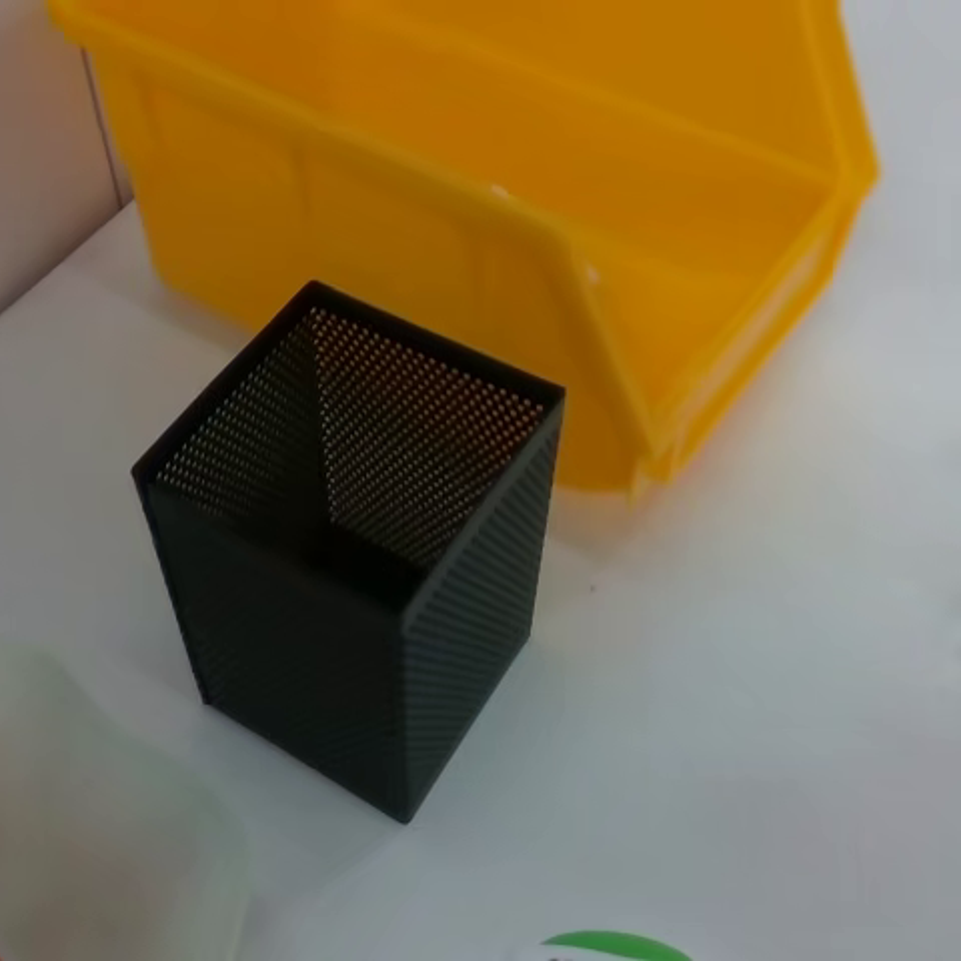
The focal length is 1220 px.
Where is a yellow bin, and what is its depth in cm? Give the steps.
Location: (607, 191)
Edge pixels: (151, 245), (841, 245)
Size in pixels = 841 - 151 = 690 px
True size ≈ 23.0 cm
Distance from the camera = focal length * true size / size in pixels = 1220 * 23.0 / 690 = 40.7 cm
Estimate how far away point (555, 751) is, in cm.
33.9
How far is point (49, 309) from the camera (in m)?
0.462
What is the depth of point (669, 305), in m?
0.434
